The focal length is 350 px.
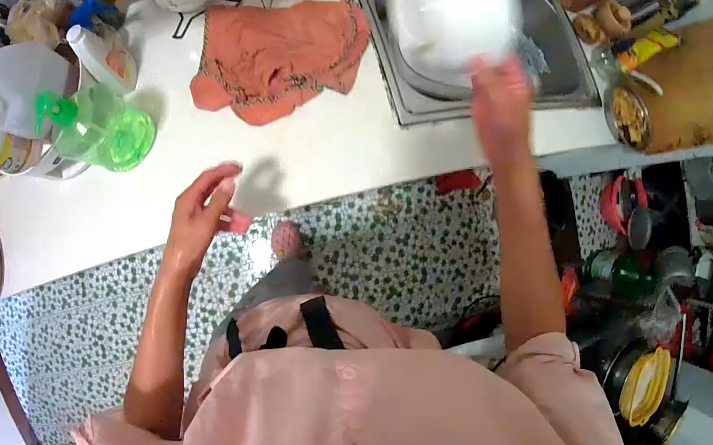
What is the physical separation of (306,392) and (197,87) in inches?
21.15

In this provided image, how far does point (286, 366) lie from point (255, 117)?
434 millimetres

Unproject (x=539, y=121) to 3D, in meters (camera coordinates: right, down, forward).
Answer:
(0.792, -0.450, 1.336)

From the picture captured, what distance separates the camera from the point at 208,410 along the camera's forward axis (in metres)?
0.220

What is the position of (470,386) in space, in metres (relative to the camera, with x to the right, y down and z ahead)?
(0.102, 0.140, 0.272)

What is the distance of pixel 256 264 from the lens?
4.514ft

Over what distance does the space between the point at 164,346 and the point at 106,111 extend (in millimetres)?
386

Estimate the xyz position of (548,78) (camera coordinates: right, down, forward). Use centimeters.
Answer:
(54.8, -41.8, 83.6)

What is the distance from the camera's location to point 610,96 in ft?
2.219

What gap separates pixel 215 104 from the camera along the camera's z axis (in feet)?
1.813

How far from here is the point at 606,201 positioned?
158.8 centimetres

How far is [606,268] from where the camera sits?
1.393m

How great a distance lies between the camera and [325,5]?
58.4cm

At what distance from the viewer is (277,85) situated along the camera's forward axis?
567mm

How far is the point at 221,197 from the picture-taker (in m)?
0.368

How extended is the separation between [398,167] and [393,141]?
0.155 ft

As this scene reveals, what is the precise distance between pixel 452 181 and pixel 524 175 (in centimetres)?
116.2

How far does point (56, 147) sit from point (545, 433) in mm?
721
